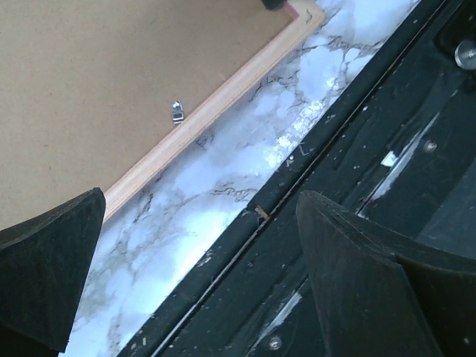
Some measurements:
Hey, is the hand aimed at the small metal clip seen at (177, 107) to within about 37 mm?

No.

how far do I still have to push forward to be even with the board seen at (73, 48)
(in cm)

Close to 17.1 cm.

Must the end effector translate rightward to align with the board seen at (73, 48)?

No.

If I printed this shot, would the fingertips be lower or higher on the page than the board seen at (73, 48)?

In the shot, the fingertips appear lower than the board seen at (73, 48).

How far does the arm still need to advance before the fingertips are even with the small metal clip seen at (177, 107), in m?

I'd say 0.129 m.

